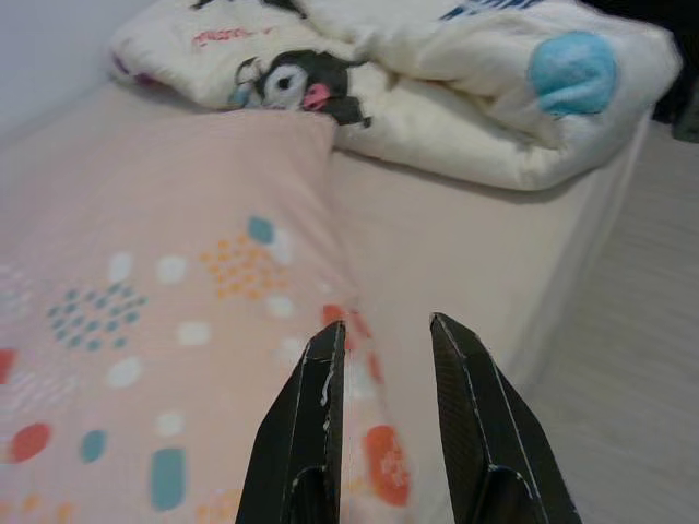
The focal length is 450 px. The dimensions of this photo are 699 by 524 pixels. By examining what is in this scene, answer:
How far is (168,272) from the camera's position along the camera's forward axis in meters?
0.306

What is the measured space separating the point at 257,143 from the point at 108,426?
281 mm

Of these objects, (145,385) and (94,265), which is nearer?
(145,385)

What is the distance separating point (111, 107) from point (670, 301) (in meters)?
1.166

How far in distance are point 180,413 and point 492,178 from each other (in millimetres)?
401

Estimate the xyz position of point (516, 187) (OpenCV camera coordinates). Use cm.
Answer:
(17.9, -8.1, 49.5)

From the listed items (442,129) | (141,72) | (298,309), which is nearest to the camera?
(298,309)

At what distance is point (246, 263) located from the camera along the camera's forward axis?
12.59 inches

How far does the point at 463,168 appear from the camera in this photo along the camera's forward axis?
0.519m

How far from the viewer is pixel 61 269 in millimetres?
315

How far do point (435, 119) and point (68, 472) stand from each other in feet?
1.580

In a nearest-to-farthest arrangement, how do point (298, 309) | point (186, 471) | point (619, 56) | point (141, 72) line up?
1. point (186, 471)
2. point (298, 309)
3. point (619, 56)
4. point (141, 72)

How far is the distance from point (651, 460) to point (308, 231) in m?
0.801

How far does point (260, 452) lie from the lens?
0.245 ft

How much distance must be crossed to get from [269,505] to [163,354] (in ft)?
0.746

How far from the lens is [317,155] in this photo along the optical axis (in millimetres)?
497

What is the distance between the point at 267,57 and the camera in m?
0.659

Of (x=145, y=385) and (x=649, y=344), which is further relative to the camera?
(x=649, y=344)

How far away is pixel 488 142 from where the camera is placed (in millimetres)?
504

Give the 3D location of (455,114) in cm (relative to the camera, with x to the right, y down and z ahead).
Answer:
(12.0, -17.3, 53.0)

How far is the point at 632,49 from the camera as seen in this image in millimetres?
432

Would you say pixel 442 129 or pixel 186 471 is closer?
pixel 186 471

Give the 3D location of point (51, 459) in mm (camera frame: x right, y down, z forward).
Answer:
(-158, 104, 233)
